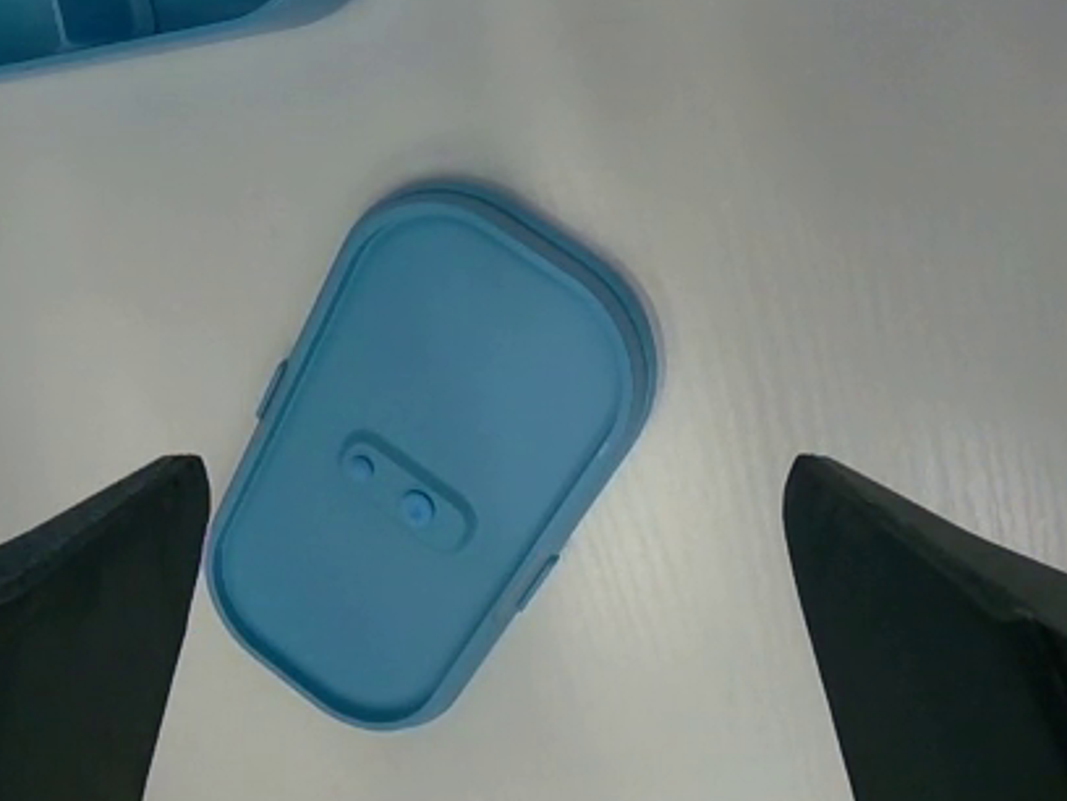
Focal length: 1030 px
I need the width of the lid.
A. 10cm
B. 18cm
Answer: A
